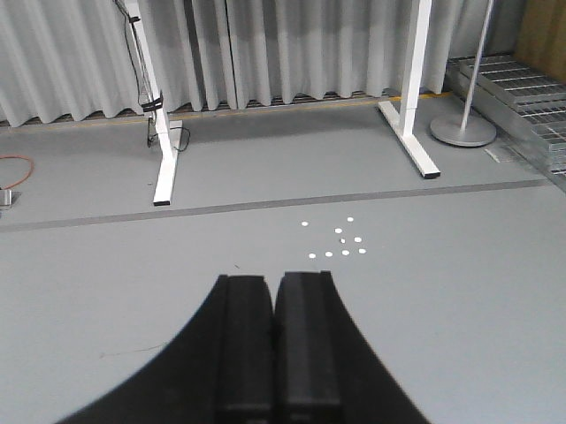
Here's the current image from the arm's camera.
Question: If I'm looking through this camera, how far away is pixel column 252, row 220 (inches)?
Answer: 61

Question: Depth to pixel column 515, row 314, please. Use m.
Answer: 1.16

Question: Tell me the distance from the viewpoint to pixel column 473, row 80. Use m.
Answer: 1.80

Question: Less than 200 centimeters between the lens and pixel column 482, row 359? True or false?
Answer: True

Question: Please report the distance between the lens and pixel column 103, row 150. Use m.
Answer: 2.02

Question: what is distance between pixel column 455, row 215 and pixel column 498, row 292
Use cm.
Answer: 35

